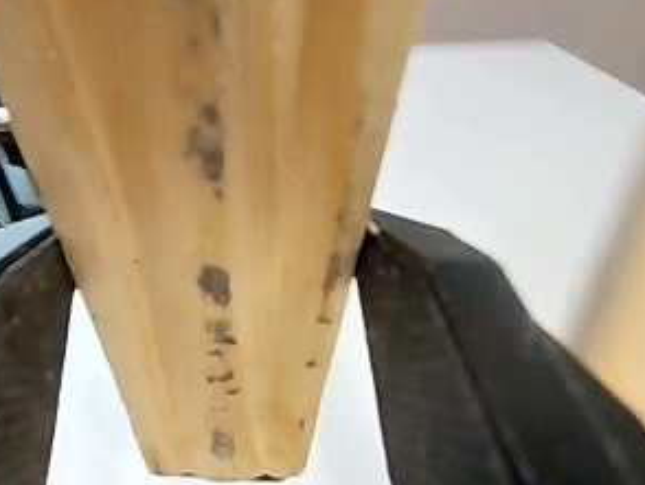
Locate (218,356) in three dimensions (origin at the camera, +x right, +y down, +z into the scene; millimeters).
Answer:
(-16, 18, 103)

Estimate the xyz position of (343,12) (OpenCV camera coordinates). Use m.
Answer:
(0.002, -0.022, 0.062)

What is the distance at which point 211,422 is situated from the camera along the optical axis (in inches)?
4.71

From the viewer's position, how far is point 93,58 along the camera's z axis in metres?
0.06

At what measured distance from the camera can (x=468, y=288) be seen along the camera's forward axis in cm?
7.5

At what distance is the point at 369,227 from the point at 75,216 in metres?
0.04

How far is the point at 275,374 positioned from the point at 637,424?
0.190 ft

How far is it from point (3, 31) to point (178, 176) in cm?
2.4

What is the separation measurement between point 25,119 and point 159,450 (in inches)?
3.17

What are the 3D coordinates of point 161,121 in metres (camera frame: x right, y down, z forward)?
(-0.017, -0.013, 0.068)

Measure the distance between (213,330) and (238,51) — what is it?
4.8cm

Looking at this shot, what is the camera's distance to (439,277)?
0.249ft

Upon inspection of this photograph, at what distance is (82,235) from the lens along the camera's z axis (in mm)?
81

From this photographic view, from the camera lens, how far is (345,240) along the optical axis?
0.09m

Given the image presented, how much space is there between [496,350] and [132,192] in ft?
0.14

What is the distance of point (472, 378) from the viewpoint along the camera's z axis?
0.212ft

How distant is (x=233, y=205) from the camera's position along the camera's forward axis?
0.256ft

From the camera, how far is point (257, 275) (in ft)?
0.29
